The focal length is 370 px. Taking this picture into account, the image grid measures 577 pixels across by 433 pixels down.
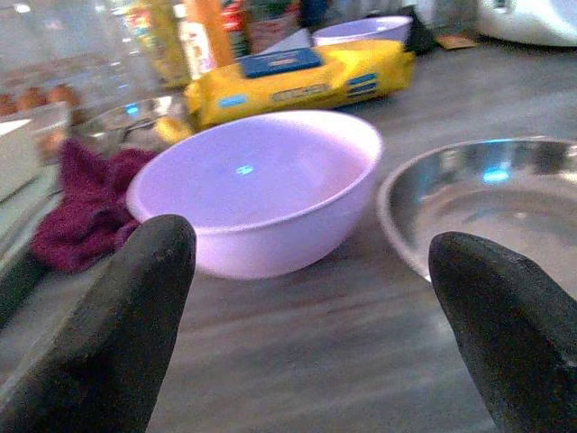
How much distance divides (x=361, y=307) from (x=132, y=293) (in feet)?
0.458

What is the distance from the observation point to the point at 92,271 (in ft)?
0.832

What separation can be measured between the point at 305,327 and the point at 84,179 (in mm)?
216

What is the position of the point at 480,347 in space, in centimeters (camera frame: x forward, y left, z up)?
(7.9, -4.1, -2.9)

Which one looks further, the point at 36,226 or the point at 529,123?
the point at 529,123

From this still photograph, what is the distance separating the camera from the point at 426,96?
16.38 inches

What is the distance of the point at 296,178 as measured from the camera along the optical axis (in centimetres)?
24.9

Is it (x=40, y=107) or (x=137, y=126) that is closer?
(x=137, y=126)

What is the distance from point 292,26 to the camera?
0.547 m

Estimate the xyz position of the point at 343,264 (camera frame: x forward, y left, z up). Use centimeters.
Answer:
(21.1, -3.1, -2.8)

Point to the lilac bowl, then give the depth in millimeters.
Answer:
(256, 189), 252 millimeters

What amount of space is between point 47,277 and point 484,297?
0.915 ft

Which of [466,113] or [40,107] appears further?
[40,107]

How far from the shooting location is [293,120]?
257mm

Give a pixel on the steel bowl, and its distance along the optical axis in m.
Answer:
[487, 203], 0.225 m

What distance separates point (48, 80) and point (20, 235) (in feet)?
1.606

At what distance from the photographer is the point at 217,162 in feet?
0.828

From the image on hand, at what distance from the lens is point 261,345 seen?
0.178 metres

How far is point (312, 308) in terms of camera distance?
0.190 m
